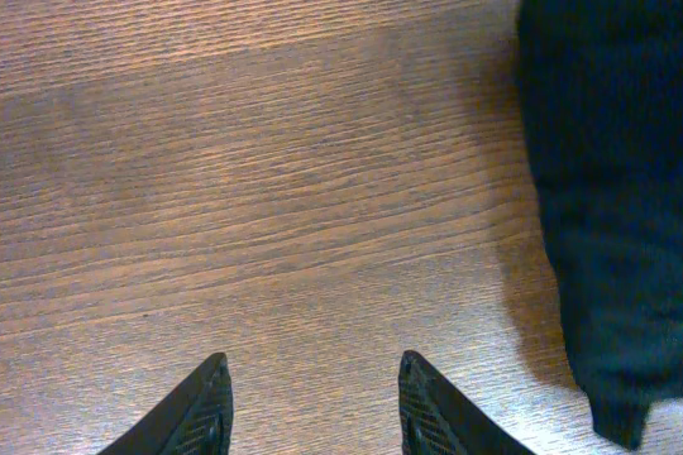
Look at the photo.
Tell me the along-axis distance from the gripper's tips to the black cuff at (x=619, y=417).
5.1 cm
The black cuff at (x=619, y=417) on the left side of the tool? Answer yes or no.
No
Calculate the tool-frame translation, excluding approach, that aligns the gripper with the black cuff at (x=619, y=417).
Right 13.1 cm, down 7.8 cm
